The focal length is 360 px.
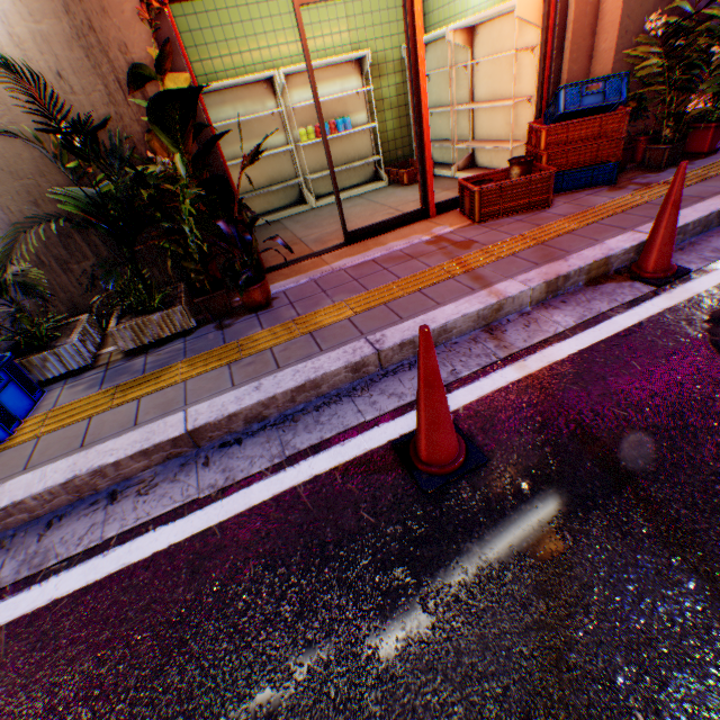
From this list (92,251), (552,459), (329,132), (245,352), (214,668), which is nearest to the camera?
(214,668)

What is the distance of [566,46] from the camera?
4.29m

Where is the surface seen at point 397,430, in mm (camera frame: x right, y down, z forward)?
(236, 440, 2252)

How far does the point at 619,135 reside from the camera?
412 centimetres

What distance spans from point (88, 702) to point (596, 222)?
4976mm

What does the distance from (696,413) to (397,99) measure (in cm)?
702

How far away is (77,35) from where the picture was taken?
276 centimetres

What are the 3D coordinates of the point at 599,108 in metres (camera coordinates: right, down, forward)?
(2.56, -2.70, 3.86)

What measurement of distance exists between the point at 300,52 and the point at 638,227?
5.65m

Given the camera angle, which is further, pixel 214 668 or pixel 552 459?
pixel 552 459

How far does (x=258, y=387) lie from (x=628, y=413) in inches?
89.9

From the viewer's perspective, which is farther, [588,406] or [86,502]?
[86,502]

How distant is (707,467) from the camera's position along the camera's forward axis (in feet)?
5.58

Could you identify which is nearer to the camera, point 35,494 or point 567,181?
point 35,494

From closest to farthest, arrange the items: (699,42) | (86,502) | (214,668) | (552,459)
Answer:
1. (214,668)
2. (552,459)
3. (86,502)
4. (699,42)

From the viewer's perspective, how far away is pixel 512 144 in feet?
17.0

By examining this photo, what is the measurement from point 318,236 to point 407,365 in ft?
10.3

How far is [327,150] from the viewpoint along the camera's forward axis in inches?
156

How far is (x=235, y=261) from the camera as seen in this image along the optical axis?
307 cm

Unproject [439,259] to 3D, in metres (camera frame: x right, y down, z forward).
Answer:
(0.81, -1.03, 3.68)

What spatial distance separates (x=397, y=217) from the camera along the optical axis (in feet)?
15.3

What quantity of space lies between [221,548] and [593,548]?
1.74m

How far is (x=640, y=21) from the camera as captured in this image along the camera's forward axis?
4.16 meters
